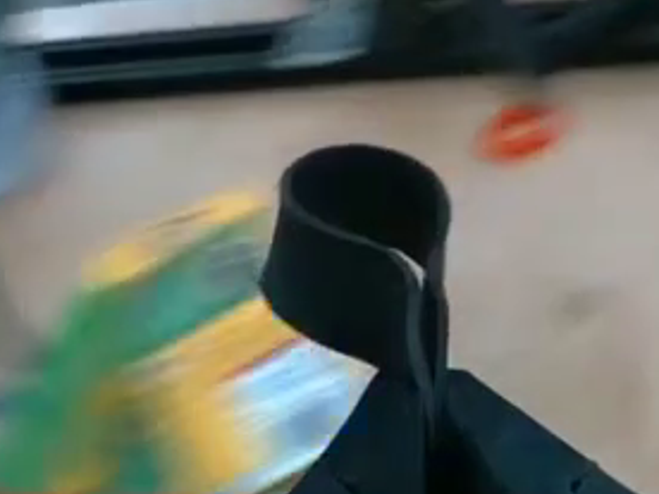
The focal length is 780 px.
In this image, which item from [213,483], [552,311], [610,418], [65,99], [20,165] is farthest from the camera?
[65,99]

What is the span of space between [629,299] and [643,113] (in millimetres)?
160

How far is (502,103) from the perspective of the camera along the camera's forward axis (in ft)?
1.65

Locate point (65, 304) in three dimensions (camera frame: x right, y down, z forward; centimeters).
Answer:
(-14.6, 3.2, 43.2)

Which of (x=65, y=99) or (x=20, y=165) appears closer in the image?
(x=20, y=165)

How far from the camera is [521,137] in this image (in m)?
0.47

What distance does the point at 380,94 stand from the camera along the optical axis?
53.5cm

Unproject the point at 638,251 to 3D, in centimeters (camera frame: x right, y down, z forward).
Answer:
(15.6, 0.2, 38.4)

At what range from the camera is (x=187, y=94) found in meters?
0.58

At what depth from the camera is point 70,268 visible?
0.46m

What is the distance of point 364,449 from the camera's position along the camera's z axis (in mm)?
78

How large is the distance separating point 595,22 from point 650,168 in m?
0.13

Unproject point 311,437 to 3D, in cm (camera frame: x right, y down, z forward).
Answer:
(-0.6, 6.8, 27.6)

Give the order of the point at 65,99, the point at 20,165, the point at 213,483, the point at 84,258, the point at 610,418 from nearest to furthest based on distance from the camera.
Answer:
the point at 213,483 < the point at 610,418 < the point at 84,258 < the point at 20,165 < the point at 65,99

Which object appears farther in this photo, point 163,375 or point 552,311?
point 552,311

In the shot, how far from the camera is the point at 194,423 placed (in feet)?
0.94

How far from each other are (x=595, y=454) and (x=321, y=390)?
0.382ft

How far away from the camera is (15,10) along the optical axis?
478mm

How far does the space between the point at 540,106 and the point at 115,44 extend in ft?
1.15

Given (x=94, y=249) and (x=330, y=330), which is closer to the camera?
(x=330, y=330)

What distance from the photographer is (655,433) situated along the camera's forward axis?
307mm

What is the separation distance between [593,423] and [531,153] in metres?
0.19

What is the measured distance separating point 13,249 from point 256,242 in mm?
241
